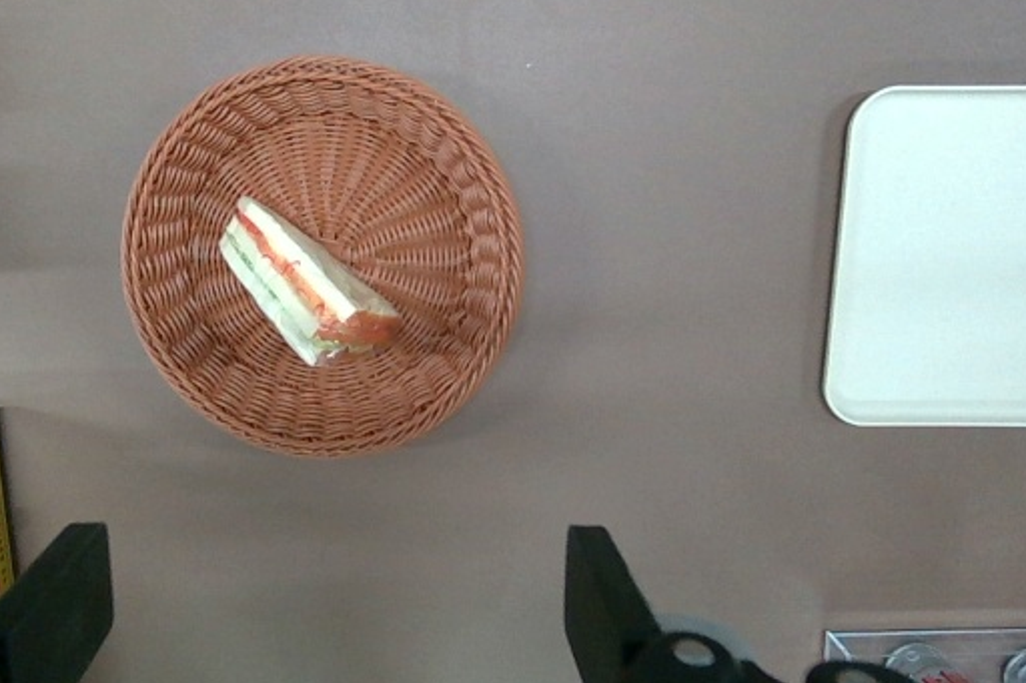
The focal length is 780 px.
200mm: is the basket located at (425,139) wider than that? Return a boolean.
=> true
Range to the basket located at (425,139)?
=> 57.3cm
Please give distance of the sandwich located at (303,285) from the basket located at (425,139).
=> 14.5cm
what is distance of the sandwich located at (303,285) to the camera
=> 52.2cm
